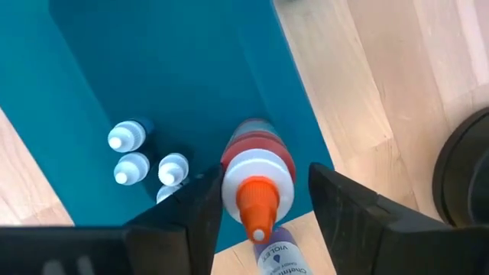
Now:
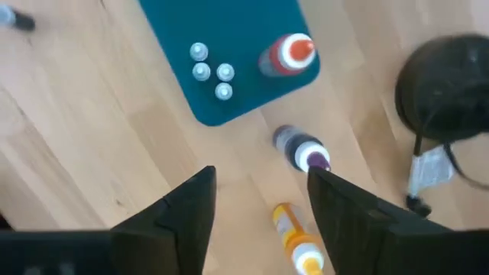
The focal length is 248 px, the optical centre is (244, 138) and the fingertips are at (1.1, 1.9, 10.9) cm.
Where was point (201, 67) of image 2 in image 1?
[131, 162]
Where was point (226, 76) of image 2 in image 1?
[173, 177]
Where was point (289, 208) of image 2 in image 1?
out of view
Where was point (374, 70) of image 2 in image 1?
[404, 147]
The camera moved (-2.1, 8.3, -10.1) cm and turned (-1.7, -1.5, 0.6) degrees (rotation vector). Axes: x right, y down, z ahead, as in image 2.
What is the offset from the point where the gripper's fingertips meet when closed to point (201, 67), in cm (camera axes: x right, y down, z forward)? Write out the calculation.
Match in image 1: (131, 162)
Lens distortion: small
Corrected for the turn = (131, 162) rotated by (1.7, 1.5, -0.6) degrees = (139, 155)
Disparity in y = 155 - 67 = 88 px
Pixels from centre = 155 - 138 = 17 px
Depth = (focal length * move down - pixels from centre * move ahead) / disparity = (248 * 8.3 - 17 * (-10.1)) / 88 = (2058.4 - (-171.7)) / 88 = 2230.1 / 88 = 25.3 cm
Right of the camera = (x - centre x) * depth / focal length = (201 - 244) * 25.3 / 248 = -4.4 cm
Down from the camera = (y - centre y) * depth / focal length = (67 - 138) * 25.3 / 248 = -7.2 cm
Offset = (right, down, depth) - fingertips = (-4.4, -7.2, 25.3) - (1.1, 1.9, 10.9) = (-5.5, -9.1, 14.4) cm
Would the fingertips close on that exact spot? no
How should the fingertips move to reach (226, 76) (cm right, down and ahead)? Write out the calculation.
Match in image 1: (173, 177)
Lens distortion: small
Corrected for the turn = (173, 177) rotated by (1.7, 1.5, -0.6) degrees = (181, 170)
Disparity in y = 170 - 76 = 94 px
Pixels from centre = 170 - 138 = 32 px
Depth = (focal length * move down - pixels from centre * move ahead) / disparity = (248 * 8.3 - 32 * (-10.1)) / 94 = (2058.4 - (-323.2)) / 94 = 2381.6 / 94 = 25.3 cm
Right of the camera = (x - centre x) * depth / focal length = (226 - 244) * 25.3 / 248 = -1.8 cm
Down from the camera = (y - centre y) * depth / focal length = (76 - 138) * 25.3 / 248 = -6.3 cm
Offset = (right, down, depth) - fingertips = (-1.8, -6.3, 25.3) - (1.1, 1.9, 10.9) = (-2.9, -8.2, 14.4) cm
Would the fingertips close on that exact spot? no
